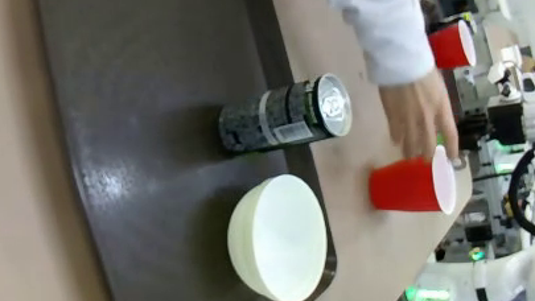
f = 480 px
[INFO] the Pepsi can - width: 0.047m
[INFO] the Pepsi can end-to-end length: 0.120m
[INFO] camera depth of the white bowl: 0.405m
